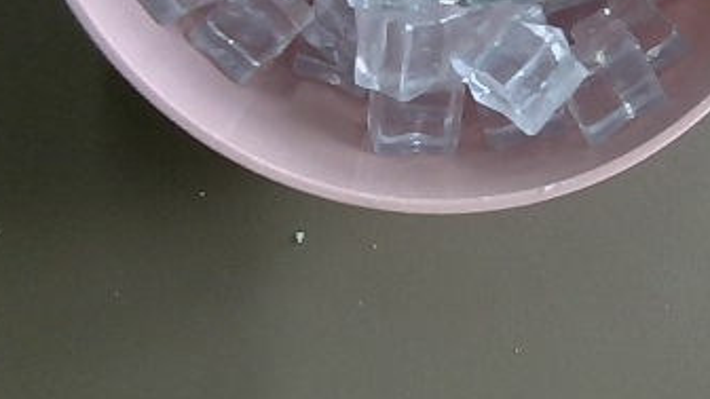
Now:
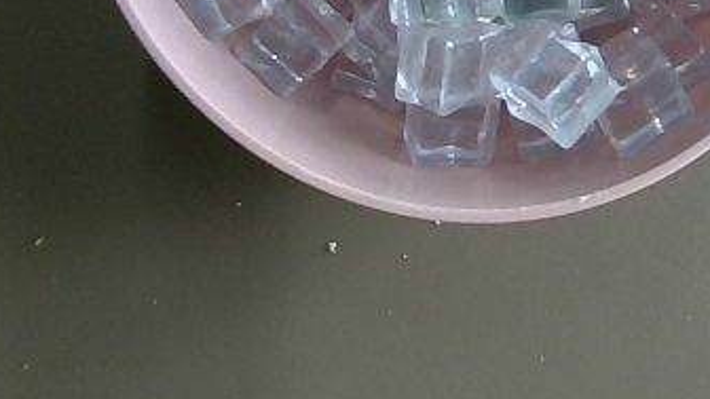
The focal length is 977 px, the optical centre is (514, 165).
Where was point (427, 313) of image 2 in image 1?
[398, 304]
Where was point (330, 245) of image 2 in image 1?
[297, 235]
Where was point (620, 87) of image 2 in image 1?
[587, 71]
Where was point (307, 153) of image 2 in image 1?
[262, 142]
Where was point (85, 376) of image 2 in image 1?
[46, 372]
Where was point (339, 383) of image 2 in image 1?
[308, 376]
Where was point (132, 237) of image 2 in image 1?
[92, 229]
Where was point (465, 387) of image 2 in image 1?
[438, 379]
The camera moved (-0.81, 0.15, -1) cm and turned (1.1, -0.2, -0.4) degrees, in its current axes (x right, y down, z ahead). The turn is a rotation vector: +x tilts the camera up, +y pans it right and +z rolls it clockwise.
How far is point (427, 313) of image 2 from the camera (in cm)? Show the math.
In image 1: (398, 304)
Lens distortion: small
With the camera's turn undone = (398, 304) rotated by (-1.1, 0.2, 0.4) degrees = (400, 322)
Parallax in x = 400 - 427 = -27 px
Pixels from centre = 400 - 514 = -114 px
Depth = (focal length * move right - pixels from centre * move ahead) / parallax = (977 * (-0.81) - (-114) * (-1)) / (-27) = (-791.37 - 114) / (-27) = -905.37 / (-27) = 33.5 cm
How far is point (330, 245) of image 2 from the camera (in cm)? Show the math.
In image 1: (297, 235)
Lens distortion: small
With the camera's turn undone = (297, 235) rotated by (-1.1, 0.2, 0.4) degrees = (300, 252)
Parallax in x = 300 - 330 = -30 px
Pixels from centre = 300 - 514 = -214 px
Depth = (focal length * move right - pixels from centre * move ahead) / parallax = (977 * (-0.81) - (-214) * (-1)) / (-30) = (-791.37 - 214) / (-30) = -1005.37 / (-30) = 33.5 cm
